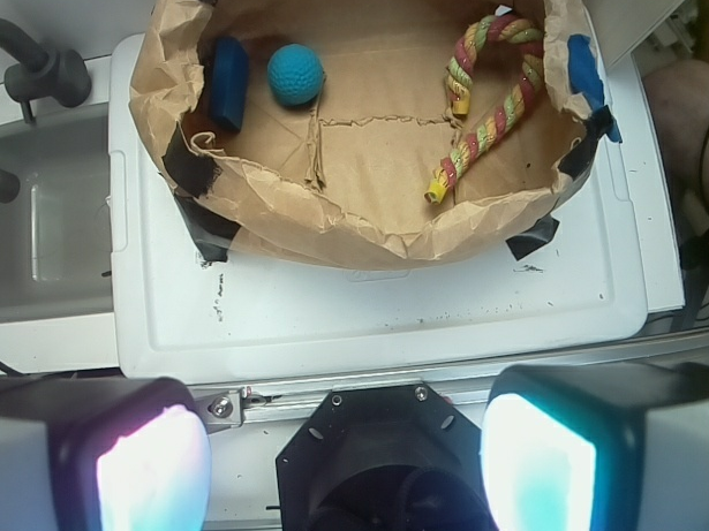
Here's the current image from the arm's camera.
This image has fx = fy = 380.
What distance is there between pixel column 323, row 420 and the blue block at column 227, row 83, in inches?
9.7

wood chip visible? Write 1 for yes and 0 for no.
0

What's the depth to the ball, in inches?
10.3

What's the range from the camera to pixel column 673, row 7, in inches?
8.9

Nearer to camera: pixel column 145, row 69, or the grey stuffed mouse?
not in the image

